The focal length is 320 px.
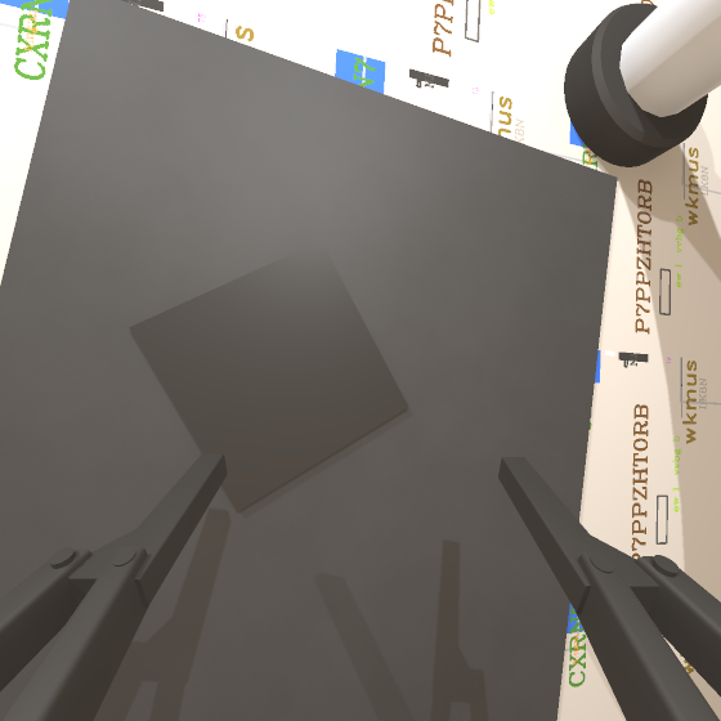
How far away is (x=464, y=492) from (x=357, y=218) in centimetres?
16.3

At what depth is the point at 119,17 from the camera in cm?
15.0

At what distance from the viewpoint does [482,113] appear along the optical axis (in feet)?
0.63

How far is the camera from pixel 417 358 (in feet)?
0.58

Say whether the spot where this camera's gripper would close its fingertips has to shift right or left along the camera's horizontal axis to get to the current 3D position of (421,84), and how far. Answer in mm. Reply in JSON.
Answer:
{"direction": "right", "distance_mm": 35}

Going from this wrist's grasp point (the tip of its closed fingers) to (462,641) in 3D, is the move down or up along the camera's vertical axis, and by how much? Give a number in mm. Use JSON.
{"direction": "down", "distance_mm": 116}

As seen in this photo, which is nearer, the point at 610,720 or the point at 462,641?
the point at 462,641

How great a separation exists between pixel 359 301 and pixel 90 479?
0.491ft

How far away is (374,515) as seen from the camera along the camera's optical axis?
0.17 metres

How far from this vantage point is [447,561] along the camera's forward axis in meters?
0.18

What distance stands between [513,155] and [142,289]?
22.0 centimetres

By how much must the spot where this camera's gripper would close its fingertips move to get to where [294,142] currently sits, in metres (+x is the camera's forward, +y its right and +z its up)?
(0.045, -0.035, 0.154)

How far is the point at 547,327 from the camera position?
0.20m

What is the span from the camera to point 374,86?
7.03 inches

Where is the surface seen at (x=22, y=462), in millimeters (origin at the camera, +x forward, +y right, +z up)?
(137, -145, -44)

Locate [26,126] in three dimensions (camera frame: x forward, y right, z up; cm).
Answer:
(14.3, -15.1, 10.5)

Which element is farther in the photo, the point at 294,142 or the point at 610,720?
the point at 610,720

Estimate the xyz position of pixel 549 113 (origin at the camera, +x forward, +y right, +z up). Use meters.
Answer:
(0.203, 0.121, 0.158)

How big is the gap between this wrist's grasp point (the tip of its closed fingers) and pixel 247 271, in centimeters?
10.9

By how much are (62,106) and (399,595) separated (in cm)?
28.8

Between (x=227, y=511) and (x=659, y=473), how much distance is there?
0.27m

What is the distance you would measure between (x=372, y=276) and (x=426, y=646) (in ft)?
0.67

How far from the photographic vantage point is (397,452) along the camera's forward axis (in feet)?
0.56

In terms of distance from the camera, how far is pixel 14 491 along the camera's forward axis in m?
0.14
